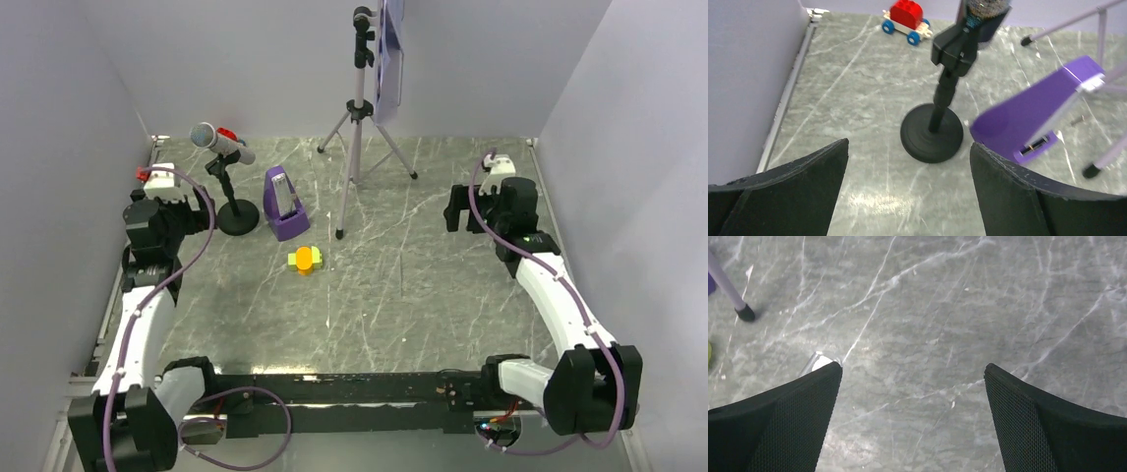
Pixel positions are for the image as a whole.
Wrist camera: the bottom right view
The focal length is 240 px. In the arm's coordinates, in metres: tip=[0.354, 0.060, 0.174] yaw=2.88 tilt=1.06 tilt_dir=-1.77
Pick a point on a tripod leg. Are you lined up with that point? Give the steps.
Tripod leg: at (717, 275)
Where the gripper would land if lowered vertically: (931, 374)
Offset right in the image ≈ -0.262 m
Offset up in the image ≈ 0.120 m
Image right, in the arm's axes = (cos(yaw), sin(yaw)) = (cos(2.88), sin(2.88)) = (-0.966, 0.259)
Image up, in the arm's axes = (-sin(yaw), cos(yaw)) = (-0.259, -0.966)
Move = offset right * image right + offset up * image up = -0.262 * (-0.966, 0.259) + 0.120 * (-0.259, -0.966) = (0.222, -0.184) m
Target = tip + move = (0.354, 0.060) + (0.222, -0.184) = (0.576, -0.124) m
Distance to move = sqrt(0.222^2 + (-0.184)^2) = 0.288 m
Lined up (within 0.02 m)? 0.288 >= 0.02, so no
